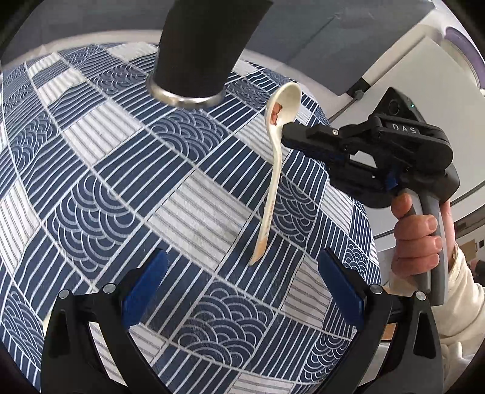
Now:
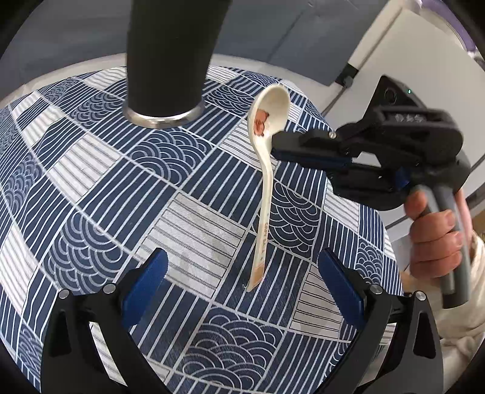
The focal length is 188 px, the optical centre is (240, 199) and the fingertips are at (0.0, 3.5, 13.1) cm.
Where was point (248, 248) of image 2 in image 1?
[252, 230]
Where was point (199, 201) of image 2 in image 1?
[213, 181]
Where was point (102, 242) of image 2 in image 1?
[114, 206]
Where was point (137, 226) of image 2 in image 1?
[151, 195]
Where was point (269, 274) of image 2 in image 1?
[268, 257]
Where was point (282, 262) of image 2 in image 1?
[280, 248]
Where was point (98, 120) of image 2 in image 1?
[121, 90]
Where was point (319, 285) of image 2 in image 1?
[309, 274]
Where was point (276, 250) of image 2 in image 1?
[276, 236]
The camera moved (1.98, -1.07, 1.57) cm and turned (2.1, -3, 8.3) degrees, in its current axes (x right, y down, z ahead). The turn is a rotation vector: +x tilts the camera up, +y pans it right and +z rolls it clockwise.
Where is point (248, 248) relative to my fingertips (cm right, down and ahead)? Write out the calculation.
In image 1: (252, 230)
Lens distortion: small
With the camera's turn undone = (252, 230) rotated by (-2.1, 3, -8.3) degrees = (267, 234)
Disparity in x = 267 - 248 = 19 px
Pixels from centre = 267 - 240 = 27 px
Depth = (focal length × move right - pixels from centre × move ahead) / disparity = (188 × 1.98 - 27 × 1.57) / 19 = (372.24 - 42.39) / 19 = 329.85 / 19 = 17.4 cm
Right of the camera ≈ 0.8 cm
Down from the camera ≈ 4.7 cm
Offset = (right, down, depth) - fingertips = (0.8, 4.7, 17.4) - (0.0, 3.5, 13.1) = (0.8, 1.2, 4.3) cm
If I closed now, would that point be between the fingertips? no
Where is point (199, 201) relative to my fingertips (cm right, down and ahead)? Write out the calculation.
In image 1: (213, 181)
Lens distortion: small
With the camera's turn undone = (213, 181) rotated by (-2.1, 3, -8.3) degrees = (221, 191)
Disparity in x = 221 - 199 = 22 px
Pixels from centre = 221 - 240 = -19 px
Depth = (focal length × move right - pixels from centre × move ahead) / disparity = (188 × 1.98 - (-19) × 1.57) / 22 = (372.24 - (-29.83)) / 22 = 402.07 / 22 = 18.3 cm
Right of the camera = (x - centre x) × depth / focal length = (199 - 240) × 18.3 / 188 = -4.0 cm
Down from the camera = (y - centre y) × depth / focal length = (201 - 199) × 18.3 / 188 = 0.2 cm
Offset = (right, down, depth) - fingertips = (-4.0, 0.2, 18.3) - (0.0, 3.5, 13.1) = (-4.0, -3.3, 5.2) cm
If I closed now, would that point be between the fingertips? no
